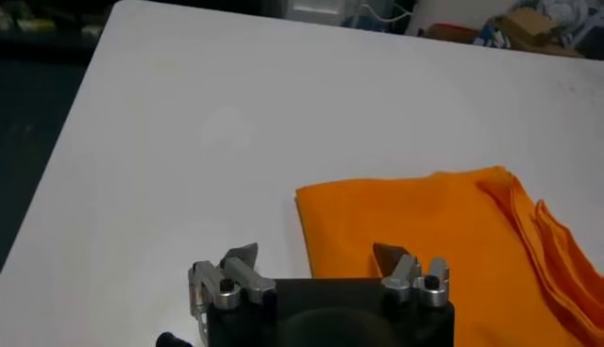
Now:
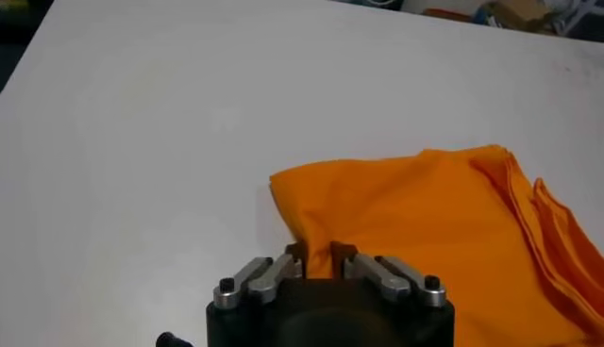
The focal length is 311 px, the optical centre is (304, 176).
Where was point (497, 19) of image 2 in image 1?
[504, 33]
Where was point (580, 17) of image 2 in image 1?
[587, 30]
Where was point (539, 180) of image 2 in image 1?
[540, 201]
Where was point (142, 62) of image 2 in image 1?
[175, 91]
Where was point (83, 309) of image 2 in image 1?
[139, 310]
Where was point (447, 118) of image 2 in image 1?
[453, 138]
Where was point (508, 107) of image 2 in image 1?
[511, 127]
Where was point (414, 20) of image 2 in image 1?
[421, 43]
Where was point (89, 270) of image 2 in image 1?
[142, 277]
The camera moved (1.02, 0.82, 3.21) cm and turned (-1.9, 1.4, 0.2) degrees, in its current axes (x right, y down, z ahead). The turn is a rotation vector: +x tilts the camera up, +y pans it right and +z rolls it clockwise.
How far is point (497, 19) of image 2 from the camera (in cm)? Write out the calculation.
Same point in image 1: (504, 33)
Lens distortion: small
With the camera's turn undone = (504, 33) rotated by (1.9, -1.4, -0.2) degrees = (496, 22)
Parallax in y = 22 - 19 = 3 px, too small to triangulate
Depth by eye ~ 202.9 cm
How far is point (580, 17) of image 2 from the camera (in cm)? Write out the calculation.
Same point in image 1: (587, 30)
Lens distortion: small
With the camera's turn undone = (587, 30) rotated by (1.9, -1.4, -0.2) degrees = (577, 20)
Parallax in x = 577 - 580 = -3 px, too small to triangulate
Depth by eye ~ 201.7 cm
